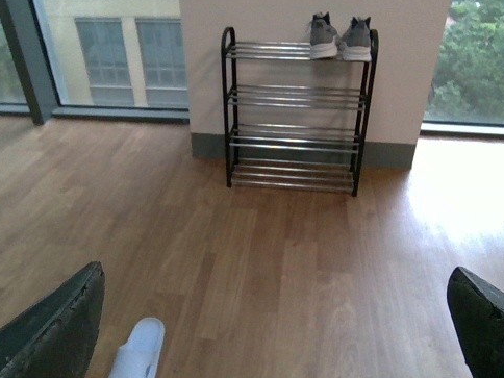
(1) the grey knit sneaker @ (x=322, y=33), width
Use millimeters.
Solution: 81mm wide.
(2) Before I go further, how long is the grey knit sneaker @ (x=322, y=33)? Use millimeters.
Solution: That's around 132mm.
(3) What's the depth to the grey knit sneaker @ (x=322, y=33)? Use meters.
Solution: The depth is 1.30m.
